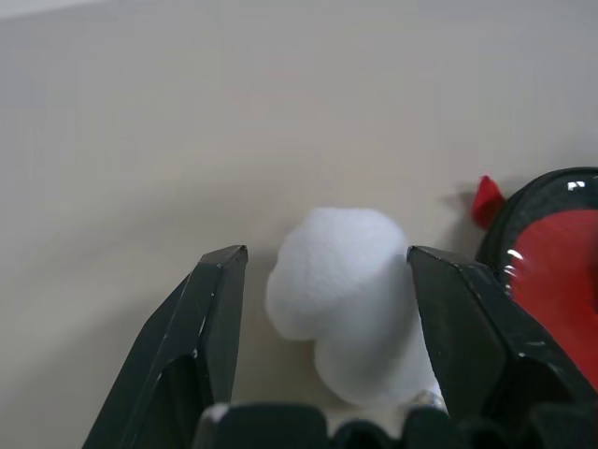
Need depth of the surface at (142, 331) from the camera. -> The camera is 6.6 centimetres from the surface at (142, 331).
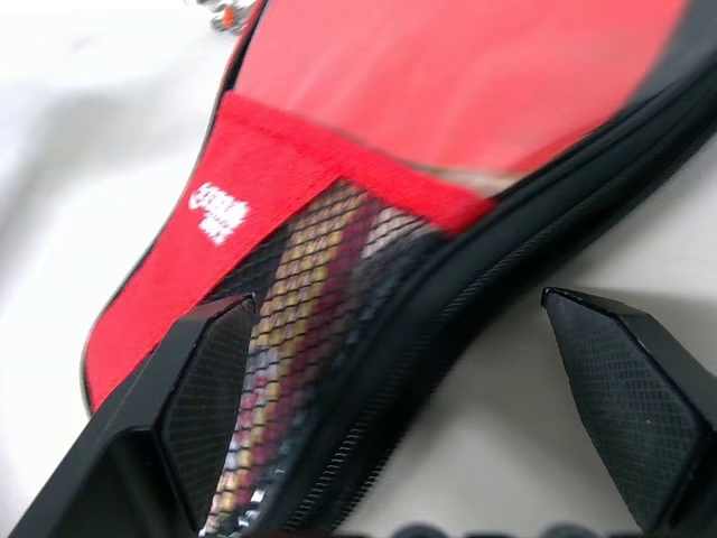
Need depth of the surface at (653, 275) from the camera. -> The camera is 9.9 centimetres from the surface at (653, 275).
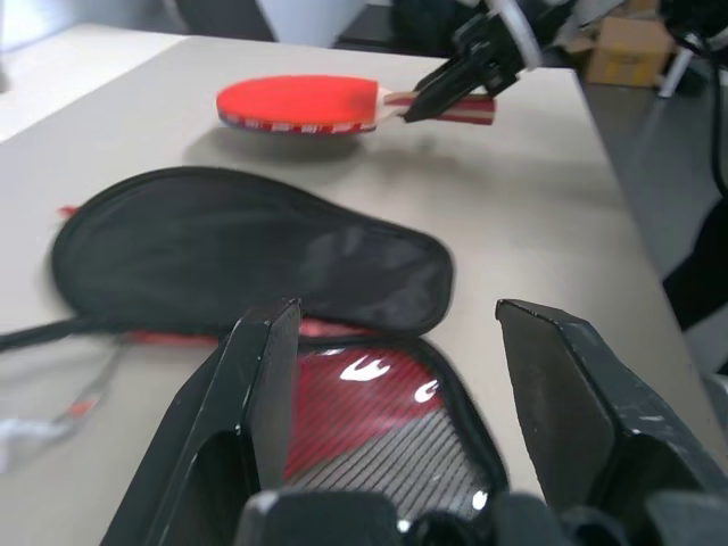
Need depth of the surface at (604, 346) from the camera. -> The camera is 7.3 centimetres from the surface at (604, 346).
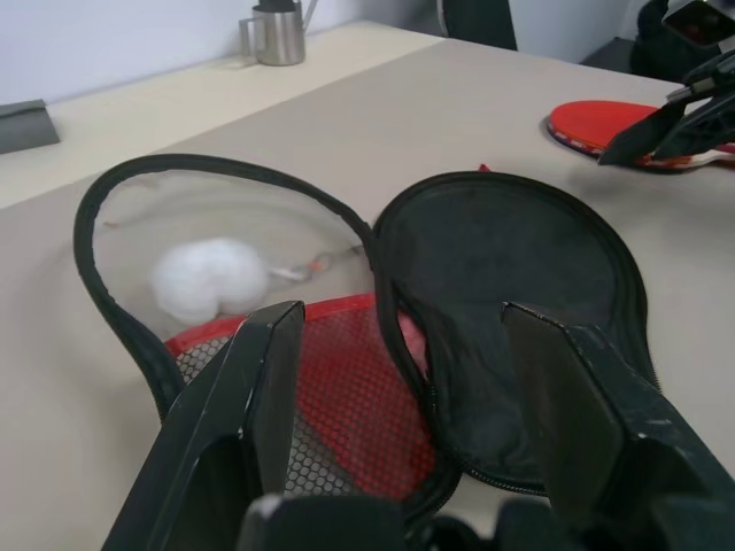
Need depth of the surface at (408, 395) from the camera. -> The camera is 22.2 centimetres from the surface at (408, 395).
